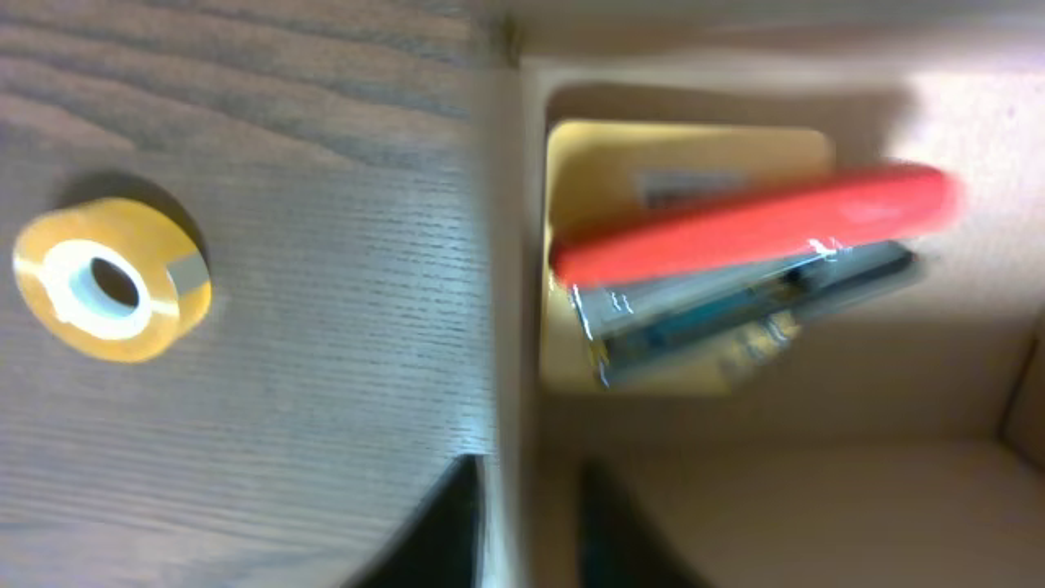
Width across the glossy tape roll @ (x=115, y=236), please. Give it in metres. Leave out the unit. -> 0.058
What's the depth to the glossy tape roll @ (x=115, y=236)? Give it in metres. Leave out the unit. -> 0.169
